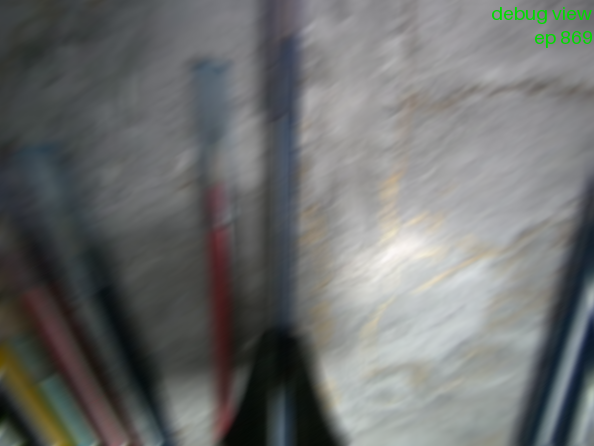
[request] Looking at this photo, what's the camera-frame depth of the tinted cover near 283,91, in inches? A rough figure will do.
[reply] It's about 3in away.
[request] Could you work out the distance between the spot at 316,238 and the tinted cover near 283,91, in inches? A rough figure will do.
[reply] Somewhere around 2in.
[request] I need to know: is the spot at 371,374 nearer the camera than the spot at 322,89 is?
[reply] No.
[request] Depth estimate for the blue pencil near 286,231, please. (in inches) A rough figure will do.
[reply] Its depth is about 4in.
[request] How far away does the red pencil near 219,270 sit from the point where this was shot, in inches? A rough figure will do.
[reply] Close to 4in.
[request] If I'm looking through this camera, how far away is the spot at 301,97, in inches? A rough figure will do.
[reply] Estimated at 3in.
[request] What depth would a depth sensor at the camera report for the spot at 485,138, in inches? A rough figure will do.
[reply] 4in or so.
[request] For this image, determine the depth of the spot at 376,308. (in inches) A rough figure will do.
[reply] I'd say 4in.
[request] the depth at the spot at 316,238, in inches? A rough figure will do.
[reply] Approximately 4in.
